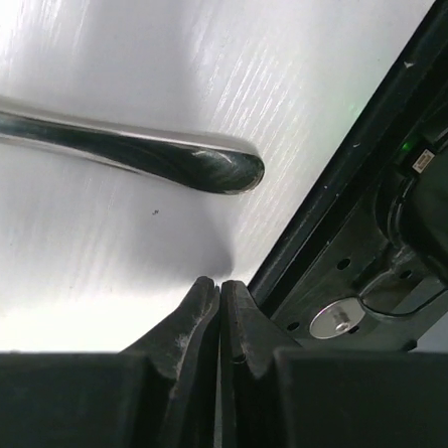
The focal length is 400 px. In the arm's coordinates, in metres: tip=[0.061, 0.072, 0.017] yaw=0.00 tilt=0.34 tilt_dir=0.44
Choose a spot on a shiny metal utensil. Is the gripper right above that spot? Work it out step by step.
Shiny metal utensil: at (204, 163)
Where the gripper would land: (215, 274)
Offset right in the image ≈ -0.003 m
Offset up in the image ≈ 0.052 m
Image right, in the arm's axes = (cos(yaw), sin(yaw)) = (cos(0.00), sin(0.00)) = (1.000, 0.000)
Image up, in the arm's axes = (-sin(yaw), cos(yaw)) = (0.000, 1.000)
Move = offset right * image right + offset up * image up = -0.003 * (1.000, 0.000) + 0.052 * (0.000, 1.000) = (-0.003, 0.052) m
Target = tip + move = (0.061, 0.072) + (-0.003, 0.052) = (0.058, 0.124) m
Distance to move = sqrt((-0.003)^2 + 0.052^2) = 0.052 m
Lined up (within 0.02 m)? 0.052 >= 0.02, so no
